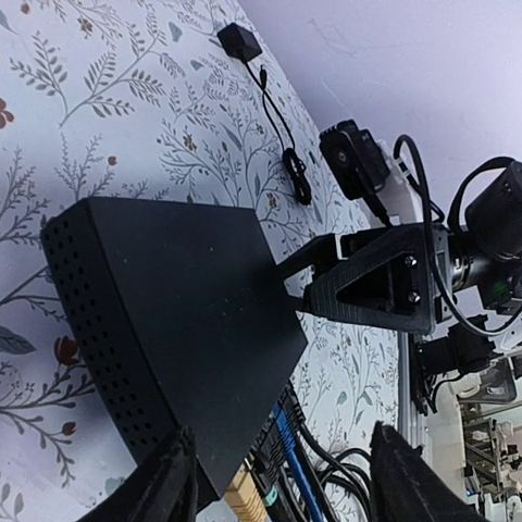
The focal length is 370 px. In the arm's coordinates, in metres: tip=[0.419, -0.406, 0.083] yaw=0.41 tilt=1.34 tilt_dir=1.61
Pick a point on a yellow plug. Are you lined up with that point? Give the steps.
Yellow plug: at (244, 499)
Spot straight below the gripper: (212, 449)
Error right in the picture ≈ 0.067 m
Error up in the picture ≈ -0.013 m
Picture right, in the arm's axes = (cos(yaw), sin(yaw)) = (cos(0.41), sin(0.41)) = (0.917, 0.399)
Picture up, in the arm's axes = (-sin(yaw), cos(yaw)) = (-0.399, 0.917)
Move = error right · picture right + error up · picture up = 0.067 · (0.917, 0.399) + (-0.013) · (-0.399, 0.917) = (0.067, 0.015) m
Target = tip + move = (0.419, -0.406) + (0.067, 0.015) = (0.486, -0.391) m
Length of the move = √(0.067² + 0.015²) = 0.069 m
Lined up (within 0.02 m)? 0.069 ≥ 0.02, so no
